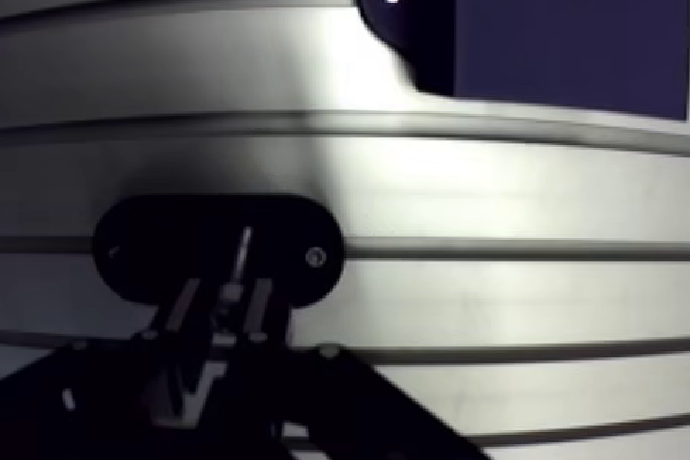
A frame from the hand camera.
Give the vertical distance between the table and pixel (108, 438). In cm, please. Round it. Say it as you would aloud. Thirteen centimetres.
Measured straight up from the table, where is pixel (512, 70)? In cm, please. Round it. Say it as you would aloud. Seven centimetres.
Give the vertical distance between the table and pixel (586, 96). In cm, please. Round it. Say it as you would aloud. Seven centimetres.
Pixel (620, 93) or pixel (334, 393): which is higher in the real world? Pixel (334, 393).
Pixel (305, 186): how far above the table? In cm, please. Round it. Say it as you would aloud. Zero centimetres.
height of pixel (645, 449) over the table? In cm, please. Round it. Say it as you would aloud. Zero centimetres.
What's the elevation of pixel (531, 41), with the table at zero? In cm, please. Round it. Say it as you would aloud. Seven centimetres.
